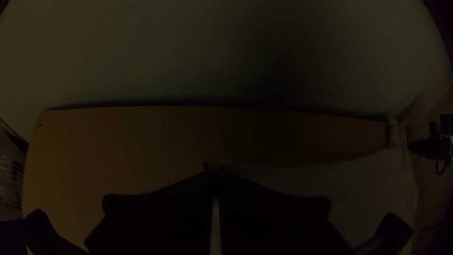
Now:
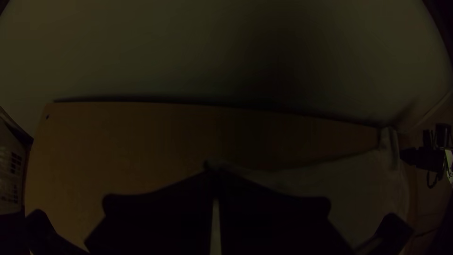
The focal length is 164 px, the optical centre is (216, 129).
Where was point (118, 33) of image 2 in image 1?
[92, 39]
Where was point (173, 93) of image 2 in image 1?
[156, 95]
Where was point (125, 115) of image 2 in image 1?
[108, 120]
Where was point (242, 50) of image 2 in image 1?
[219, 43]
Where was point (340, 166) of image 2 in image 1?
[341, 166]
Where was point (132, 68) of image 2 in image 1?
[112, 73]
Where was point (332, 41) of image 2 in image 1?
[322, 26]
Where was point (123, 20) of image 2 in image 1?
[95, 26]
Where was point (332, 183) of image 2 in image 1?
[331, 186]
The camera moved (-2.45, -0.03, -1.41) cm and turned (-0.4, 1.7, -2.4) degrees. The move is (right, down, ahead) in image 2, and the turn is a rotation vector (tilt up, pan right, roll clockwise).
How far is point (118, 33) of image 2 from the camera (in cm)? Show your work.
Same point in image 1: (92, 39)
Lens distortion: too large to triangulate
Depth ≈ 11.5 cm
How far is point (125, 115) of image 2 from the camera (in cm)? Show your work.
Same point in image 1: (108, 120)
Lens distortion: too large to triangulate
Depth ≈ 17.7 cm
